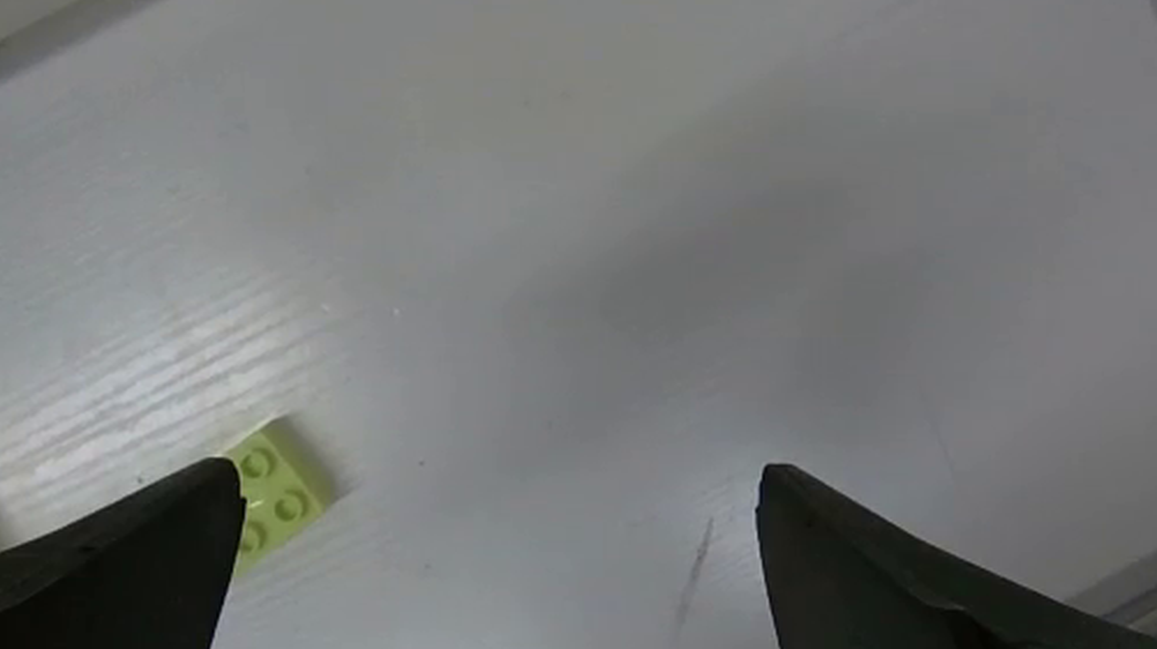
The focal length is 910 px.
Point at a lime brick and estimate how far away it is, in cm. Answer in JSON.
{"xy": [275, 479], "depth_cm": 27.3}
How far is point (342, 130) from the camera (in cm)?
27.9
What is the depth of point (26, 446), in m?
0.281
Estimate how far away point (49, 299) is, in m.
0.277
